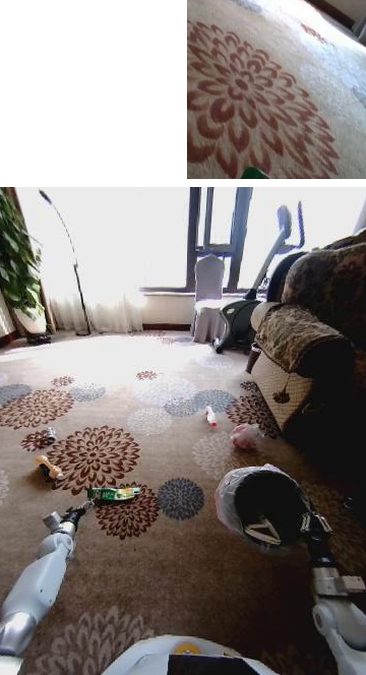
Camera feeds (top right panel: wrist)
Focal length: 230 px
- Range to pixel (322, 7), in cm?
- Looks like 312.3 centimetres.
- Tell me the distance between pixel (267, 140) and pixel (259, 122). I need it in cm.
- Approximately 4.4 centimetres.
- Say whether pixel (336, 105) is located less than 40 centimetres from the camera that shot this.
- no
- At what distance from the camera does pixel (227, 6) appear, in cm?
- I'd say 105.6 centimetres.
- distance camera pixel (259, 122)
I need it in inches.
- It's 20.3 inches away.
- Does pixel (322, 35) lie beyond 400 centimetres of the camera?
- no
